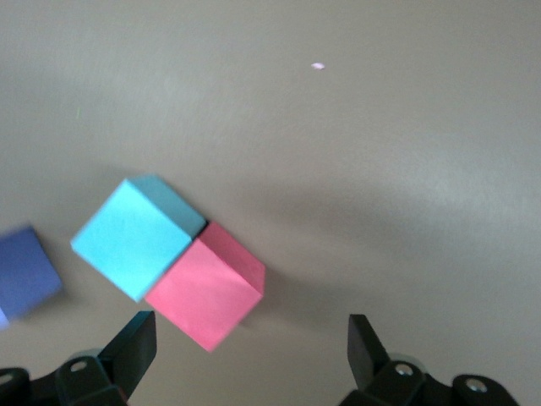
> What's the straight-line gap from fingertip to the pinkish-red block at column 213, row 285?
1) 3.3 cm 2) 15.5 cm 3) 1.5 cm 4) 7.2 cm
4
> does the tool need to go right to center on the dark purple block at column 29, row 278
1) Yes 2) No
2
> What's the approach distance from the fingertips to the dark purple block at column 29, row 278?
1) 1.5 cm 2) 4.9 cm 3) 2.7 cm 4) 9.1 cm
4
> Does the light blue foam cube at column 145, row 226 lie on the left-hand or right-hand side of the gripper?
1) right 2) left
2
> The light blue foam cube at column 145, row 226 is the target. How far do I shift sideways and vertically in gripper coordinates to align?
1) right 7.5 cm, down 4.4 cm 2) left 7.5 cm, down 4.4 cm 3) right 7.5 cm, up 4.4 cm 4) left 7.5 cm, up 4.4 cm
4
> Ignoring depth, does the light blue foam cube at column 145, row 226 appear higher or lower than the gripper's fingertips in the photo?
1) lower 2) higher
2
